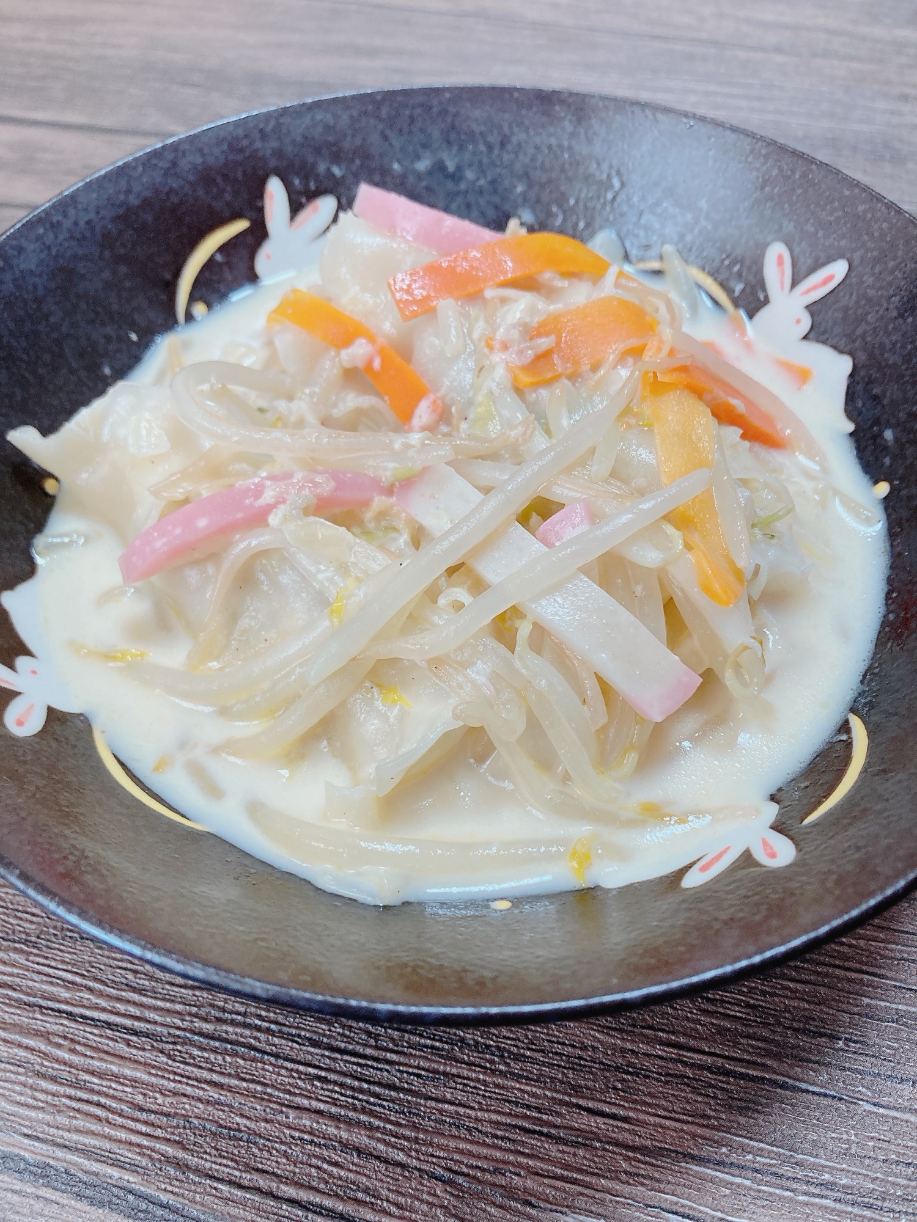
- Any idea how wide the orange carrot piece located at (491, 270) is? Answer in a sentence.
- In reality, the orange carrot piece located at (491, 270) is 0.8 cm wide.
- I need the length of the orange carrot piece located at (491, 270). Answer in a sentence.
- Along its longest axis, the orange carrot piece located at (491, 270) measures 3.9 cm.
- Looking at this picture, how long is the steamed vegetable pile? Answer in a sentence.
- The maximum extent of the steamed vegetable pile is roughly 13.2 cm.
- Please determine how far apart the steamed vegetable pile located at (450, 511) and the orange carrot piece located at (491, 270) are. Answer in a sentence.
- A string stretched from the steamed vegetable pile located at (450, 511) to the orange carrot piece located at (491, 270) would measure 5.7 cm.
